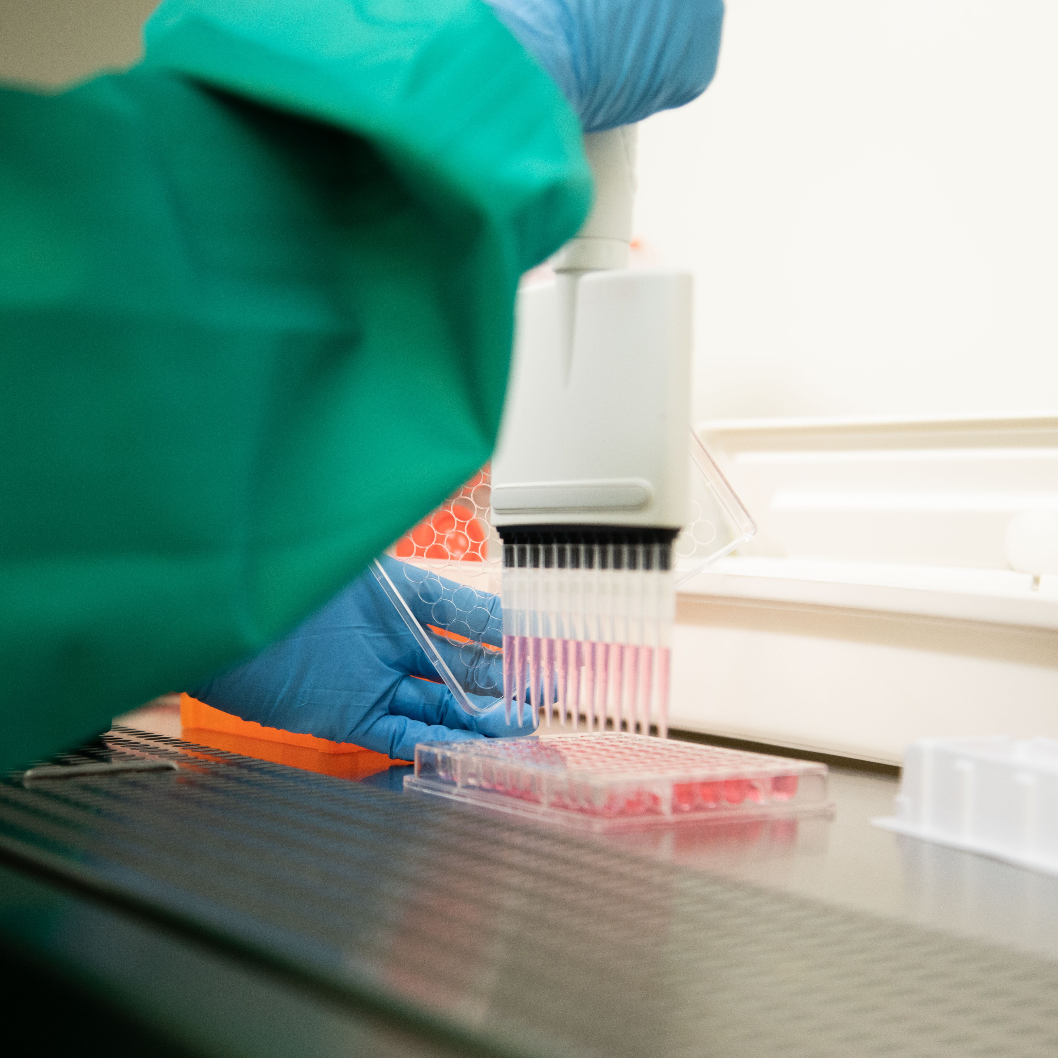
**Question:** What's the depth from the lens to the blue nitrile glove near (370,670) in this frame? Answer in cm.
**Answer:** around 61.3 centimeters

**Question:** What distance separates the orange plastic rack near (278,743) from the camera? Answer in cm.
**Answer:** around 64.5 centimeters

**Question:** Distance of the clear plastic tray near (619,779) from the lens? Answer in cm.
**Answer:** around 48.2 centimeters

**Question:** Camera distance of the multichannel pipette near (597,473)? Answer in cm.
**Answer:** around 48.2 centimeters

